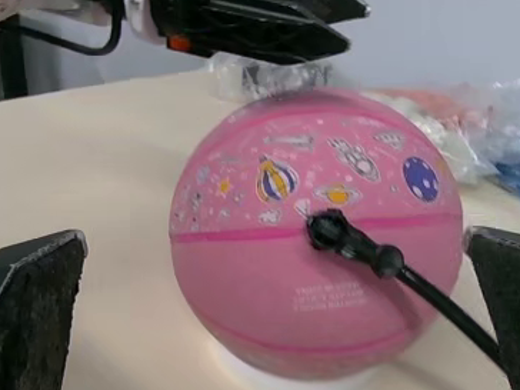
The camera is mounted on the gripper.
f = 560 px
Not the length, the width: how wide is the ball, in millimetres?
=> 157 mm
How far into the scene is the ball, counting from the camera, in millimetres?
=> 275 mm
